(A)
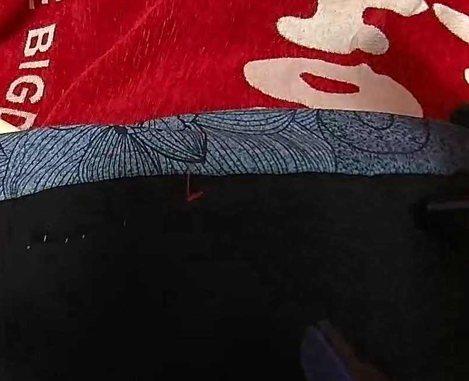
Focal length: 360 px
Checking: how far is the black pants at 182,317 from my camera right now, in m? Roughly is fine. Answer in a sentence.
It's about 0.13 m away.
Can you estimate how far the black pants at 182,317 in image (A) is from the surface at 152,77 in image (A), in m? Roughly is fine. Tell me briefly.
roughly 0.17 m
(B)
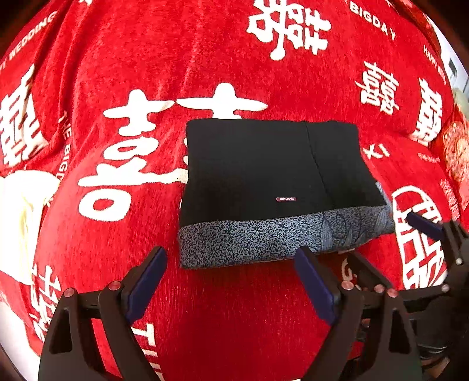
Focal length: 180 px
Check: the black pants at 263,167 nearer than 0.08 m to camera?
nope
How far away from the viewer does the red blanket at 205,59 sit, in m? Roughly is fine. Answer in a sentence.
I'd say 0.26 m.
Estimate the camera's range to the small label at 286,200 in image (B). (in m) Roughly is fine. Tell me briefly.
Estimated at 0.18 m.
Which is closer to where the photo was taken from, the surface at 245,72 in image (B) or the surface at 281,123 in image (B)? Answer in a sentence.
The surface at 281,123 in image (B) is closest.
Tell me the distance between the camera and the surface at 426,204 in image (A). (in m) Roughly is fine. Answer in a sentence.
The camera is 0.17 m from the surface at 426,204 in image (A).
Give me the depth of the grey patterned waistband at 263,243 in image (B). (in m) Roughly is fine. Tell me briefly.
Close to 0.15 m.
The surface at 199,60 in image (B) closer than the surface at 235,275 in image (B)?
nope
